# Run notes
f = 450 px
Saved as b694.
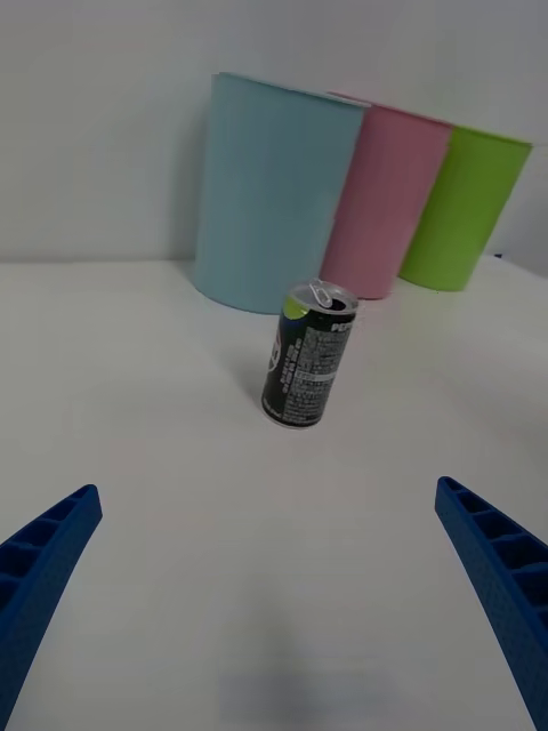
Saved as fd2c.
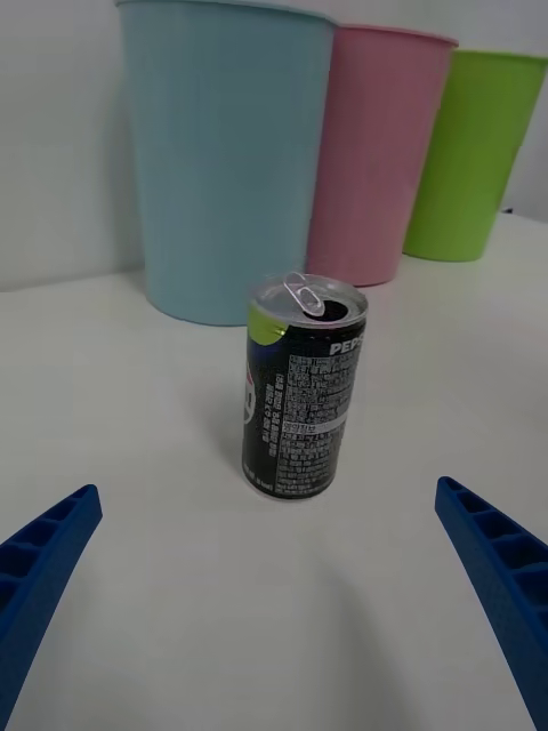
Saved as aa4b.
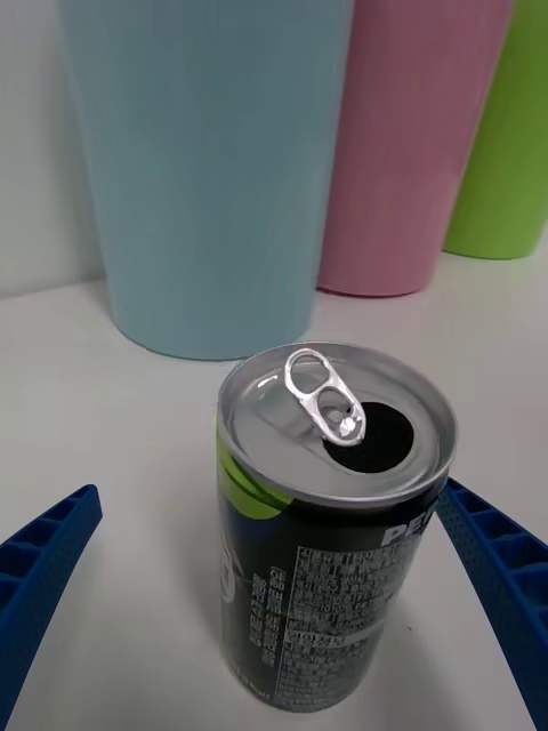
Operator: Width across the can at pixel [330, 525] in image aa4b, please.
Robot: My estimate is 4.6 cm.
